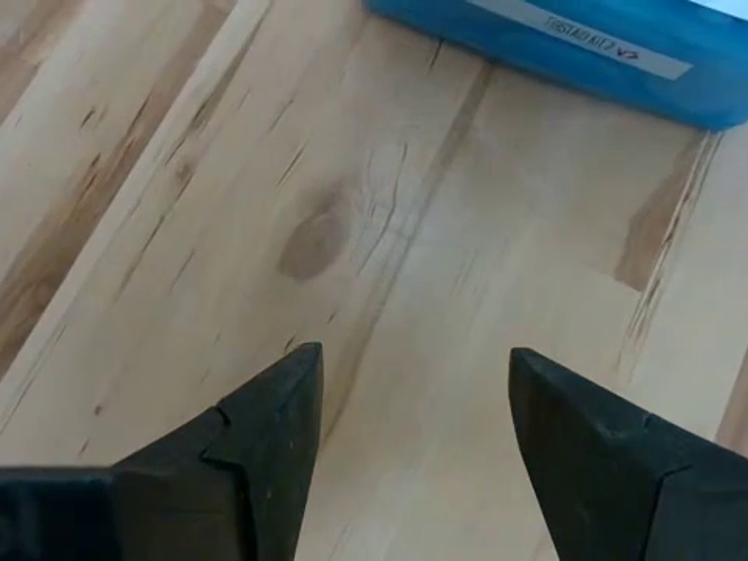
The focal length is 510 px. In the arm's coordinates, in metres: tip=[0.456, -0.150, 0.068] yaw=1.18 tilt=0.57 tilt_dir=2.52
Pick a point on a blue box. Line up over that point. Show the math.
Blue box: pixel (663, 55)
Spot straight below the gripper: (384, 379)
Gap right in the image ≈ 0.084 m
Gap up in the image ≈ 0.100 m
Image right, in the arm's axes = (cos(yaw), sin(yaw)) = (cos(1.18), sin(1.18)) = (0.381, 0.925)
Image up, in the arm's axes = (-sin(yaw), cos(yaw)) = (-0.925, 0.381)
Move = gap right × image right + gap up × image up = 0.084 × (0.381, 0.925) + 0.100 × (-0.925, 0.381) = (-0.060, 0.116) m
Goal = tip + move = (0.456, -0.150) + (-0.060, 0.116) = (0.396, -0.034) m
Length of the move = √((-0.060)² + 0.116²) = 0.131 m
Lined up to begin with (within 0.02 m)? 0.131 ≥ 0.02, so no
